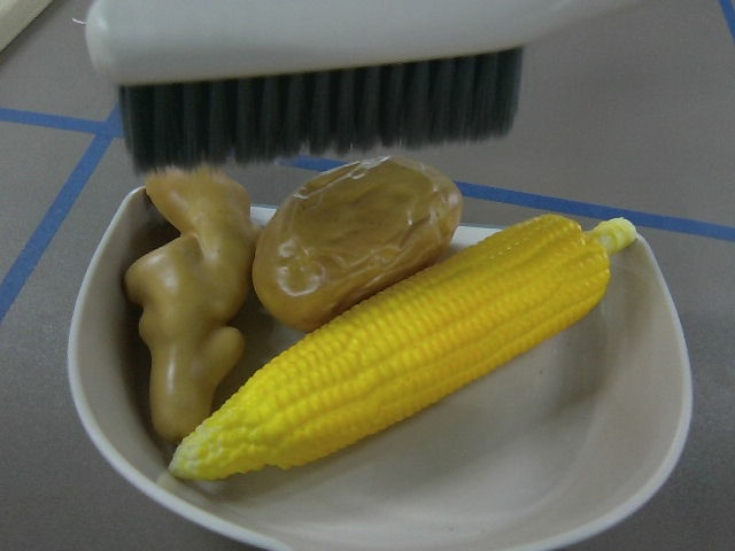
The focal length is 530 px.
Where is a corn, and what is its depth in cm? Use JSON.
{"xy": [425, 346], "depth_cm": 18.6}
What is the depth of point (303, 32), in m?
0.115
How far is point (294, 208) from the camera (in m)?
0.207
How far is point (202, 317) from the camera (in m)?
0.199
